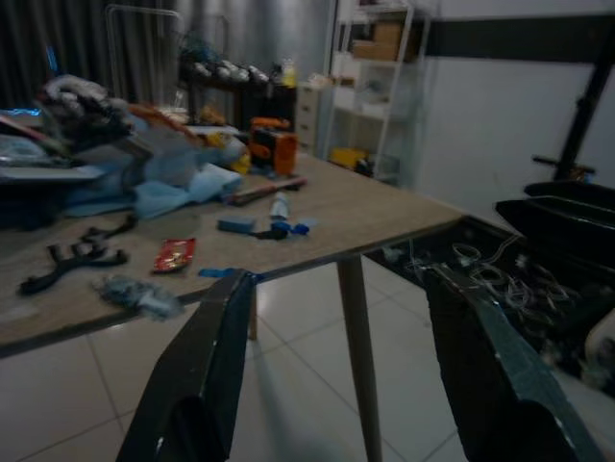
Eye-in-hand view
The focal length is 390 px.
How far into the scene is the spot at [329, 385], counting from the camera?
~1046 mm

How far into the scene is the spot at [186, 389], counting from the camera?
~66 mm

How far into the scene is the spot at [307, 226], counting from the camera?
~473 mm

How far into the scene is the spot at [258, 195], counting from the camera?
~582 mm

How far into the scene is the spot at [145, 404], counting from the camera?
~65 mm

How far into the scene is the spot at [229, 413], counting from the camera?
~79 mm

